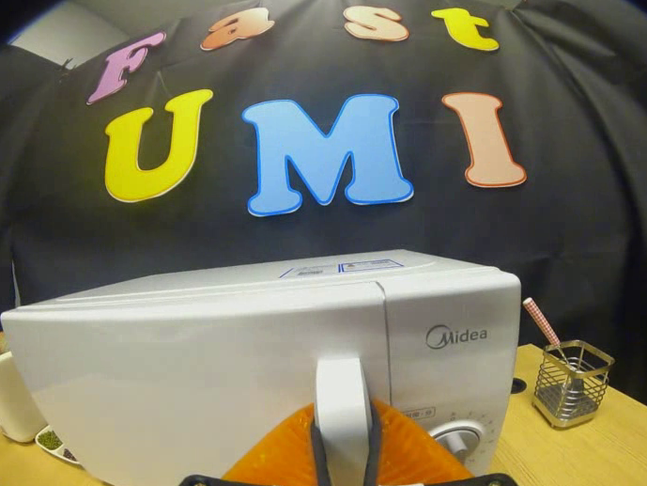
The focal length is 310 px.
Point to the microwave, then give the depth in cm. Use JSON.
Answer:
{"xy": [191, 377], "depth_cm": 12.9}

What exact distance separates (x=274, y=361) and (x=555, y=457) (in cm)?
31.7

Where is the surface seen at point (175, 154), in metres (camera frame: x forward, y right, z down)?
(0.604, -0.328, -0.235)

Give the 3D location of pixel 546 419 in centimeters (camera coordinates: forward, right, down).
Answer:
(24.0, 27.4, 23.8)

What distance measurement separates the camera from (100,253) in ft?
1.952

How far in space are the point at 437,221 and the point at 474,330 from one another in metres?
0.469

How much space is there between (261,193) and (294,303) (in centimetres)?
48.5

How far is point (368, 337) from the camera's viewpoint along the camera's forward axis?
0.420 ft

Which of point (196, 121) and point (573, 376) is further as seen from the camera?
point (196, 121)

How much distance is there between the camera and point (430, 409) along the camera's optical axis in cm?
12.6

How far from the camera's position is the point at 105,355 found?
133 mm

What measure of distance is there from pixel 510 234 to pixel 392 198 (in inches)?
10.20

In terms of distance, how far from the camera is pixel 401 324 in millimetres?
127

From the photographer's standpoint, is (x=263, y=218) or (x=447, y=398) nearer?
(x=447, y=398)

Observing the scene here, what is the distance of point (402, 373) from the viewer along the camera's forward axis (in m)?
0.126

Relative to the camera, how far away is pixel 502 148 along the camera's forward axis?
571mm

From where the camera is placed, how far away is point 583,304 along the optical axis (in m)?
0.492

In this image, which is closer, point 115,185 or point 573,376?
point 573,376
